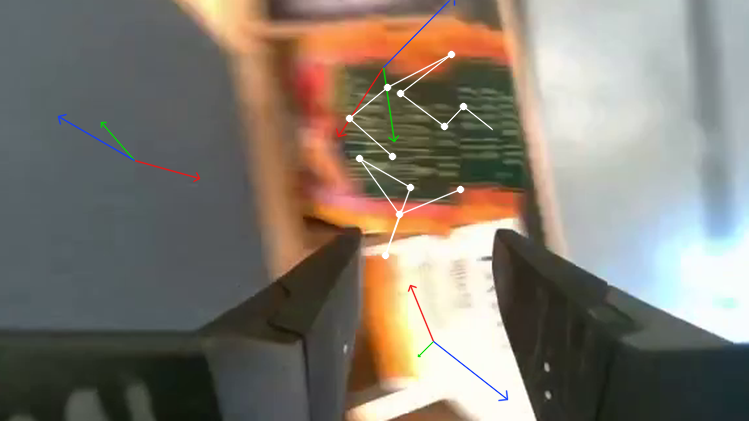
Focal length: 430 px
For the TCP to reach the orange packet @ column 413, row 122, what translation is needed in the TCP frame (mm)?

left by 2 mm, up by 28 mm and forward by 38 mm

